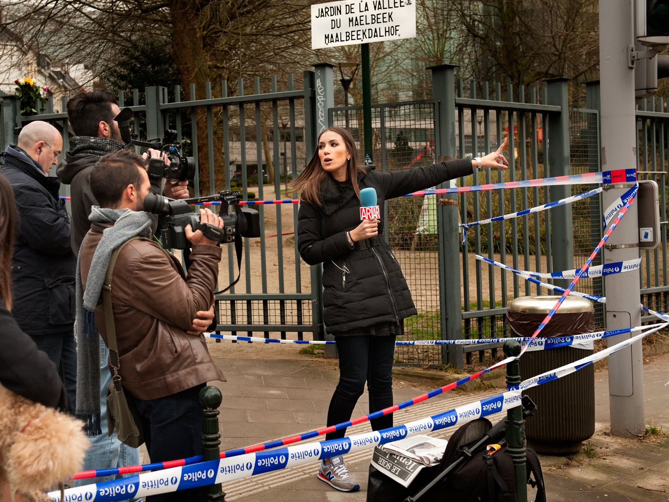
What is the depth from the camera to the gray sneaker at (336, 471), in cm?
412.1
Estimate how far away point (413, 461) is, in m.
3.342
